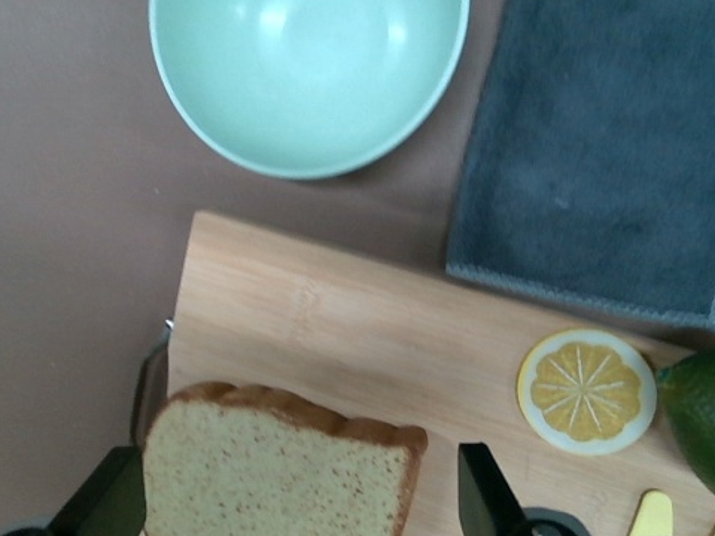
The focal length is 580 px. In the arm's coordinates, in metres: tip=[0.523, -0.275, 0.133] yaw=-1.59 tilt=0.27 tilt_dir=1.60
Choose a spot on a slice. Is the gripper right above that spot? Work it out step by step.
Slice: at (279, 496)
Spot straight below the gripper: (382, 337)
Offset right in the picture ≈ -0.050 m
Offset up in the picture ≈ -0.082 m
Picture right, in the arm's axes = (cos(yaw), sin(yaw)) = (cos(-1.59), sin(-1.59)) = (-0.019, -1.000)
Picture up, in the arm's axes = (-sin(yaw), cos(yaw)) = (1.000, -0.019)
Move = offset right * picture right + offset up * picture up = -0.050 * (-0.019, -1.000) + (-0.082) * (1.000, -0.019) = (-0.081, 0.052) m
New position = tip + move = (0.523, -0.275) + (-0.081, 0.052) = (0.442, -0.223) m
Distance to move = sqrt((-0.081)^2 + 0.052^2) = 0.096 m
Lined up (within 0.02 m)? 0.096 >= 0.02, so no
